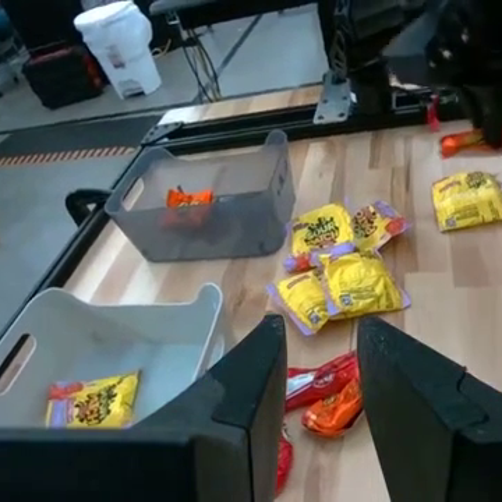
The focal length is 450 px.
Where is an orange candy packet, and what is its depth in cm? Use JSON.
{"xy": [331, 416], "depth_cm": 32.6}
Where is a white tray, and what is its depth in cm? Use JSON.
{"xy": [74, 340], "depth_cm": 43.6}
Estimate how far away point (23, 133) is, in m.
3.597
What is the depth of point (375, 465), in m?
0.310
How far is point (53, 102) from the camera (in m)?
3.813
